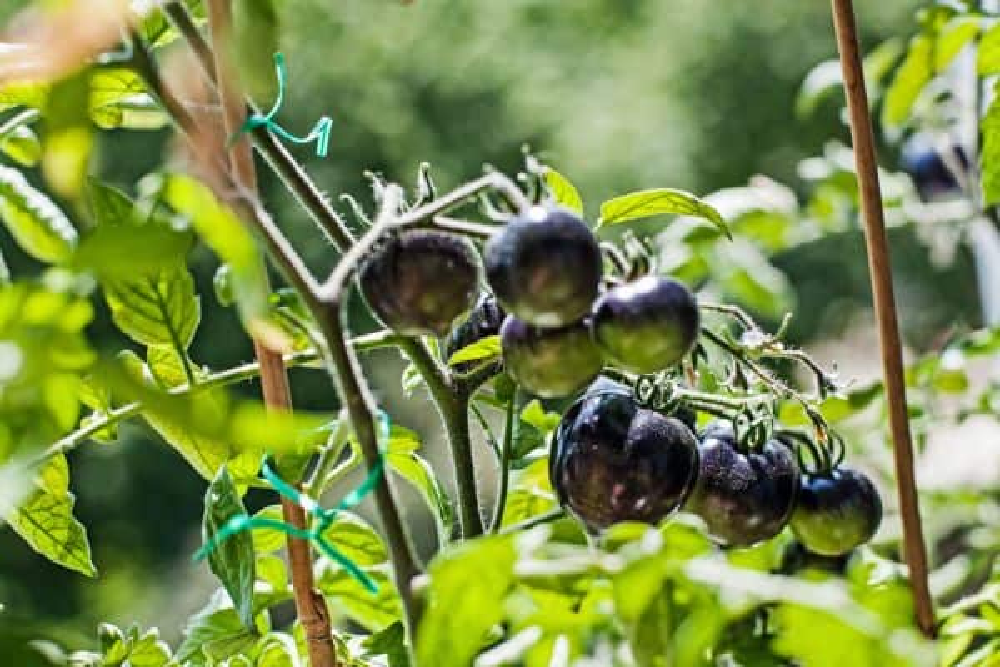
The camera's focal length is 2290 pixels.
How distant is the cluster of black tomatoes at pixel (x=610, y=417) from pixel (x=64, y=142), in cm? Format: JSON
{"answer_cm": 26.8}
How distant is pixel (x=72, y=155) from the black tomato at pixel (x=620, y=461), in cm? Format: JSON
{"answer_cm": 26.0}
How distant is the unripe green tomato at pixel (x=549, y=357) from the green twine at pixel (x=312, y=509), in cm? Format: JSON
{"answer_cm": 9.2}
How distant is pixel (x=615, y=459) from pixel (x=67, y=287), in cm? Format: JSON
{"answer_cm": 25.0}
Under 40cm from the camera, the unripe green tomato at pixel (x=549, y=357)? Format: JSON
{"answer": false}
